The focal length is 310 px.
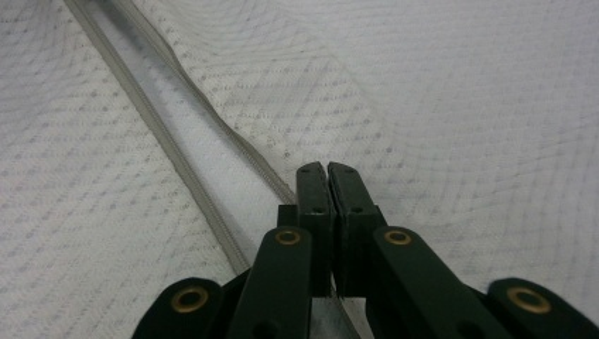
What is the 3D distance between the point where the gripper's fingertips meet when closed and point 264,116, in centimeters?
4.7

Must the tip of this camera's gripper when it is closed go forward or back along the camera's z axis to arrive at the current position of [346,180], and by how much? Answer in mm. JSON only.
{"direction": "back", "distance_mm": 24}

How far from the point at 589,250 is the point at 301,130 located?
11.8 cm

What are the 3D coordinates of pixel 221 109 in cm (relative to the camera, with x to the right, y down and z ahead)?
(-3.0, -2.3, 11.9)

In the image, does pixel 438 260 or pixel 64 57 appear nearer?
pixel 438 260

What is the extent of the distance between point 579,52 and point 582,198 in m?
0.075

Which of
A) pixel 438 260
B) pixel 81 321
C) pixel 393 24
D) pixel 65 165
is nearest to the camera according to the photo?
pixel 438 260

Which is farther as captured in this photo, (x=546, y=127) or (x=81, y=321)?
(x=546, y=127)

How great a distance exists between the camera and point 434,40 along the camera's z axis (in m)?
0.146

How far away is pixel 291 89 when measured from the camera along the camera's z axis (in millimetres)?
142

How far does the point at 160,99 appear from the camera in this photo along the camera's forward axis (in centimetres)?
13.2

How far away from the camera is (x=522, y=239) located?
11.7 centimetres

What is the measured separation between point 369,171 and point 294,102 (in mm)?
46

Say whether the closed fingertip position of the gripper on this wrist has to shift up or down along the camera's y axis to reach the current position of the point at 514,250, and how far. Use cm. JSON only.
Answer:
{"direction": "down", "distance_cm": 2.4}

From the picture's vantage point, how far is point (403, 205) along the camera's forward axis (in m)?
0.125

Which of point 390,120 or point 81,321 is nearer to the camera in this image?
point 81,321

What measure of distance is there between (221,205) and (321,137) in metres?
0.058

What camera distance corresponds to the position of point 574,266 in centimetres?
11.0

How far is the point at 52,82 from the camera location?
0.444ft

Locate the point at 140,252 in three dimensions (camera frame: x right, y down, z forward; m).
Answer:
(-0.057, 0.030, 0.110)

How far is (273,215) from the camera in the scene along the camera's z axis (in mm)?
98

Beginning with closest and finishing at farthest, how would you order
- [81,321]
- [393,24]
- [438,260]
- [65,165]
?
1. [438,260]
2. [81,321]
3. [65,165]
4. [393,24]

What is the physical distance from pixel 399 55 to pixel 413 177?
0.058m

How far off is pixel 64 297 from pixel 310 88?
12.3cm

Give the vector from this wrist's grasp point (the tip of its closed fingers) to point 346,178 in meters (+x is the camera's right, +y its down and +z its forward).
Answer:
(0.005, -0.004, -0.022)

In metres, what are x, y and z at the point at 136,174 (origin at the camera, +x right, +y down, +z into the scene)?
(-0.065, 0.002, 0.122)

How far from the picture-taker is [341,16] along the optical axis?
150mm
